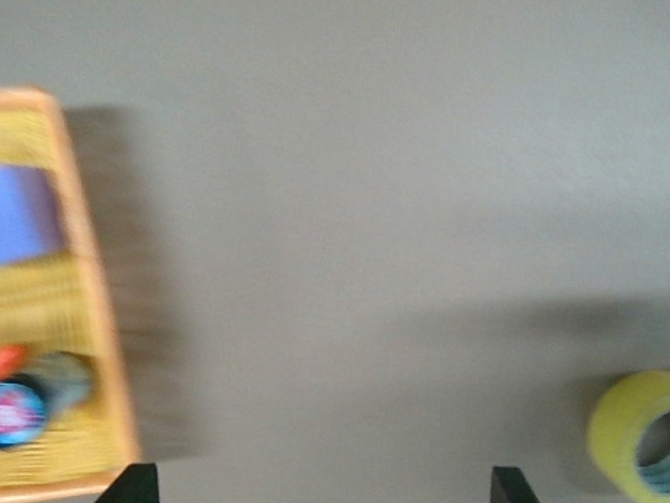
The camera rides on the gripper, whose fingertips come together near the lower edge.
Q: in the end effector's frame, how should the end effector translate to align with the basket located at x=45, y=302, in inches? Write numbers in words.
Answer:
left: nine inches and up: one inch
How far forward, along the gripper's axis, is the basket from the tips of the jaws, in inches? Write numbers in words.
Answer:
eleven inches
